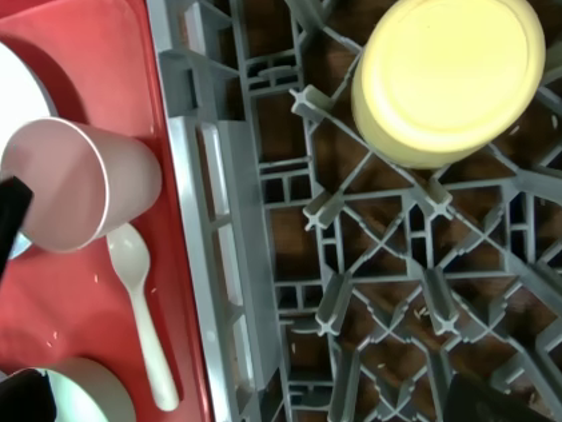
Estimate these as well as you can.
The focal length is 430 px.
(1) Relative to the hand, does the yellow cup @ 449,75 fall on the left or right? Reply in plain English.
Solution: In the photo, the yellow cup @ 449,75 is found to the right of the gripper.
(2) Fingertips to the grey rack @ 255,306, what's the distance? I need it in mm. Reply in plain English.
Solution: Straight-line range from the fingertips to the grey rack @ 255,306: 163 mm.
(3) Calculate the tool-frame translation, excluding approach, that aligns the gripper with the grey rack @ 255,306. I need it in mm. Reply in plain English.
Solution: The sideways and vertical offset from the gripper's axis to the grey rack @ 255,306 is 6 mm right and 75 mm down.
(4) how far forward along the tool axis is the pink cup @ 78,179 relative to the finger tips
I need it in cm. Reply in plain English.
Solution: In the gripper's forward direction, the gap from the tips to the pink cup @ 78,179 measures 18.4 cm.
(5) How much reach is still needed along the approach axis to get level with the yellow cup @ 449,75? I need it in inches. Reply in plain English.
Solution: Measured along the approach axis, the fingertips are short of the yellow cup @ 449,75 by 3.1 in.
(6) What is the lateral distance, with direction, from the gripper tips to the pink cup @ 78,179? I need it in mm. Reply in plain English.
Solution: The TCP must translate sideways to align with the pink cup @ 78,179, by 104 mm left.
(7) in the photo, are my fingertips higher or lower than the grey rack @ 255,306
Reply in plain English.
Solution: In the photo, the fingertips appear lower than the grey rack @ 255,306.
